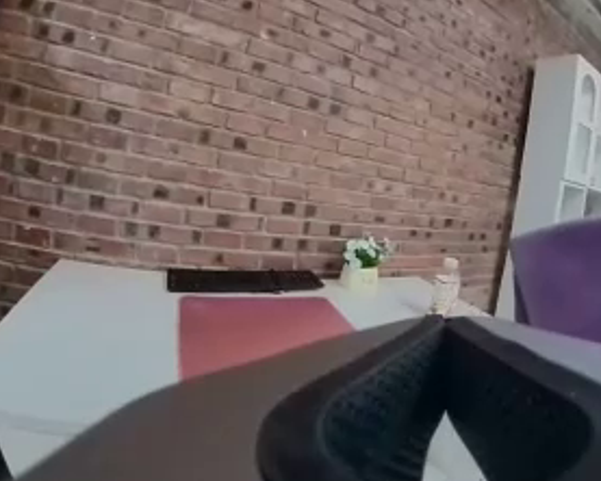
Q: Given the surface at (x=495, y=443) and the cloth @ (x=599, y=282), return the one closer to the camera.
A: surface at (x=495, y=443)
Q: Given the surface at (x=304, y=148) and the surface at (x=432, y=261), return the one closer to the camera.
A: surface at (x=304, y=148)
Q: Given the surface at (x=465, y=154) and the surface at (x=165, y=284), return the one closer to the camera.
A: surface at (x=165, y=284)
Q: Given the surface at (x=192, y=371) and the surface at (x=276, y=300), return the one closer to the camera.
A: surface at (x=192, y=371)
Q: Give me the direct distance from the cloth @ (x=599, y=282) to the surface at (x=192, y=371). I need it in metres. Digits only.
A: 0.626
